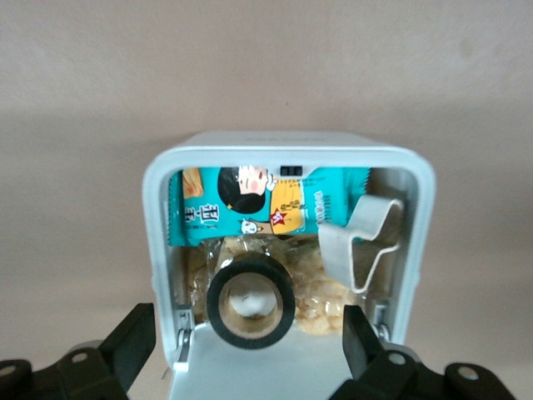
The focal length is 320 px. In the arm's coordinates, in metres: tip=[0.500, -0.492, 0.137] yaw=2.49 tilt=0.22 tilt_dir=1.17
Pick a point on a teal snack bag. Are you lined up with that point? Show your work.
Teal snack bag: at (237, 200)
Going straight down, the gripper lands at: (248, 299)
Error right in the image ≈ -0.004 m
Error up in the image ≈ 0.058 m
Image right, in the arm's axes = (cos(yaw), sin(yaw)) = (cos(2.49), sin(2.49)) = (-0.795, 0.606)
Image up, in the arm's axes = (-sin(yaw), cos(yaw)) = (-0.606, -0.795)
Move = error right · image right + error up · image up = -0.004 · (-0.795, 0.606) + 0.058 · (-0.606, -0.795) = (-0.032, -0.049) m
New position = tip + move = (0.500, -0.492) + (-0.032, -0.049) = (0.468, -0.541) m
Distance to move = √((-0.032)² + (-0.049)²) = 0.059 m
Lined up (within 0.02 m)? 0.059 ≥ 0.02, so no
